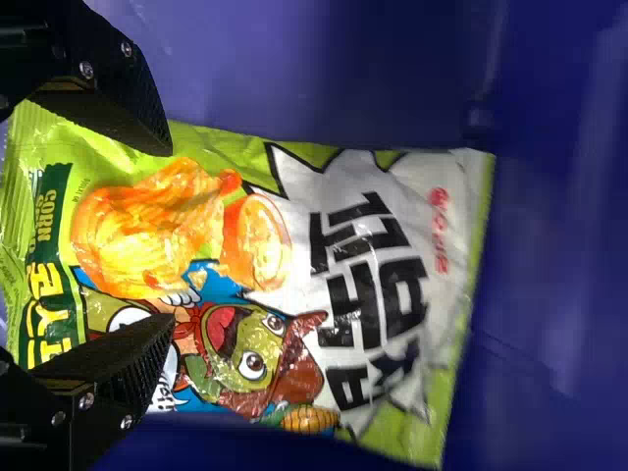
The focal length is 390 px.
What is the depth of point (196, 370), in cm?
18.4
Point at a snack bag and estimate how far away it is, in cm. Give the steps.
Position in the image: (312, 267)
Opposite edges: (207, 411), (254, 137)
Apparent size = sqrt((254 - 207)^2 + (411 - 137)^2) = 278 px
True size: about 14.1 cm
Depth = focal length * true size / apparent size = 390 * 14.1 / 278 = 19.8 cm
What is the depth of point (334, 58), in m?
0.223
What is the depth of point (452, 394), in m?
0.217
